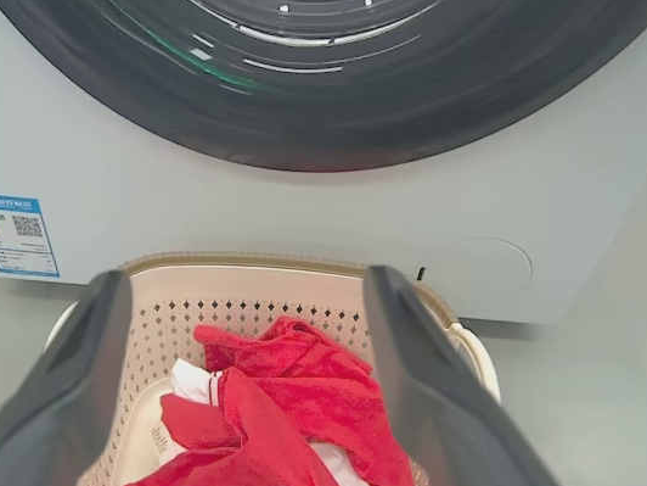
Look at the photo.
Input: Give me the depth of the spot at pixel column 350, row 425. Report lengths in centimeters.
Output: 45.8 cm.
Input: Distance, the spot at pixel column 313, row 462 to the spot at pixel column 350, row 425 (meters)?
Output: 0.065 m.
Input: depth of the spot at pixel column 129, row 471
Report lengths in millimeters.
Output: 425 mm.
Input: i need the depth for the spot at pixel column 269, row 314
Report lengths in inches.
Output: 18.4 in.
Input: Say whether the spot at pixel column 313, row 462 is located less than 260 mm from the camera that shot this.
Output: No.
